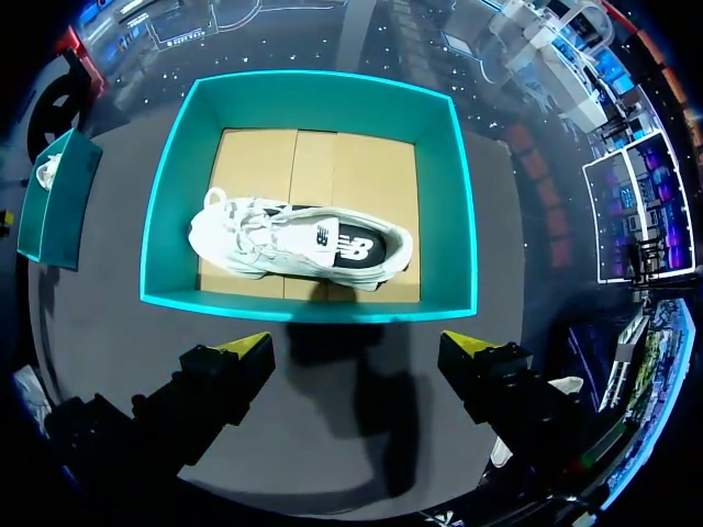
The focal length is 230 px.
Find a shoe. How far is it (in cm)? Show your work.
Pixel: (297, 247)
Edge pixels: (295, 274), (306, 207)
Size in the image = √((306 - 295)² + (274 - 207)²) = 68 px
Real size ≈ 7.3 cm
Distance = focal length · real size / size in the image = 230 · 7.3 / 68 = 24.7 cm
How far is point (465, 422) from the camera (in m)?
0.353
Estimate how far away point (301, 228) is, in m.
0.246
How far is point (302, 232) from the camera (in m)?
0.245
